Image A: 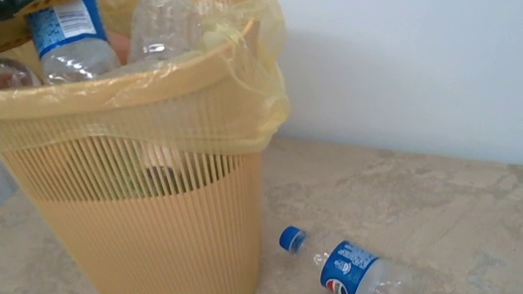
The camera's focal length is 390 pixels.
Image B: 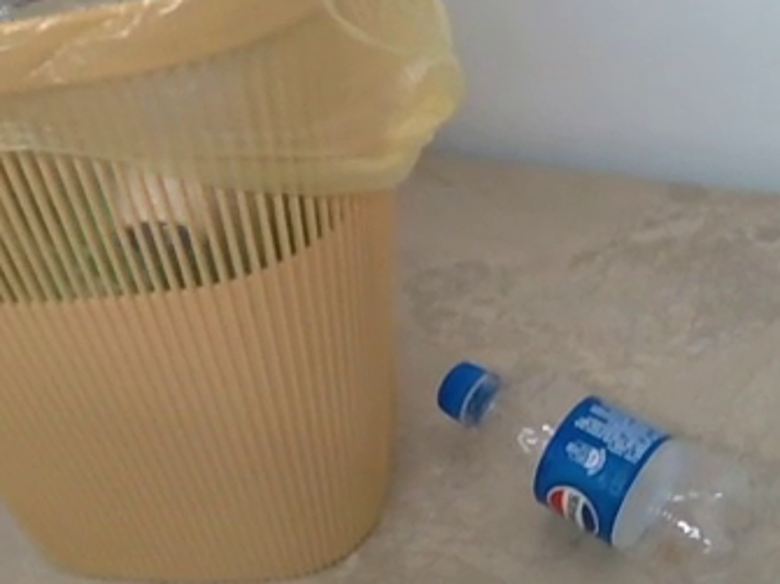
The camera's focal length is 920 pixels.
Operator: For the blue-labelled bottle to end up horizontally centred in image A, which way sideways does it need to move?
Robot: left
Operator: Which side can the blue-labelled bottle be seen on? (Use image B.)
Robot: right
